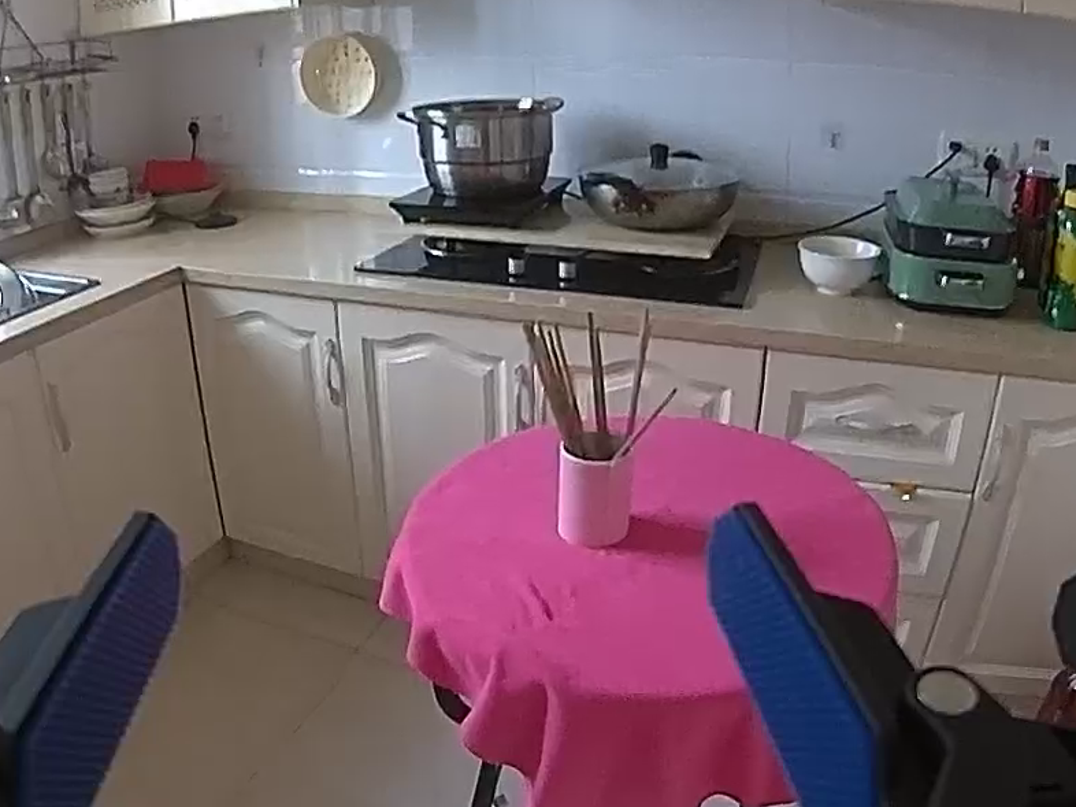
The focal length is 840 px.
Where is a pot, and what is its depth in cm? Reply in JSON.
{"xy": [482, 148], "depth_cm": 161.3}
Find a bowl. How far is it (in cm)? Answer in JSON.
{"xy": [839, 266], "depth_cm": 134.9}
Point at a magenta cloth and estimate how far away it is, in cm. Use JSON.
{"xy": [587, 662], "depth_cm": 71.1}
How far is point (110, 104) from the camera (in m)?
2.197
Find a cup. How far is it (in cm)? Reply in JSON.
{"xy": [596, 488], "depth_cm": 86.8}
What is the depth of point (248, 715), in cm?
148.4
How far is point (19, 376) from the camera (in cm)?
139.3
